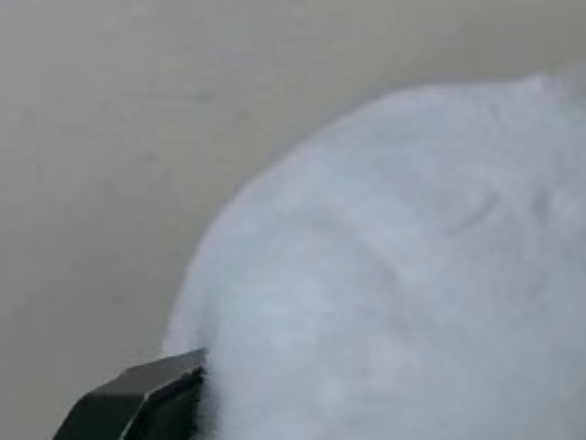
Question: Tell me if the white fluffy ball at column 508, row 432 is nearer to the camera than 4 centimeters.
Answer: No

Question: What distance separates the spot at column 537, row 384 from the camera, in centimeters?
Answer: Approx. 7.1 centimeters

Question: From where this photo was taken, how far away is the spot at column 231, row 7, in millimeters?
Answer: Approx. 158 millimeters

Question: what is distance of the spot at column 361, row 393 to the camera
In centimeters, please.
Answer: Approx. 7.4 centimeters

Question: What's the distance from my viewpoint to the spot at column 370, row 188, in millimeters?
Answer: Approx. 90 millimeters

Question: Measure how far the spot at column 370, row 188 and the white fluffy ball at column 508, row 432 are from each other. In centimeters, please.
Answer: Approx. 3.0 centimeters

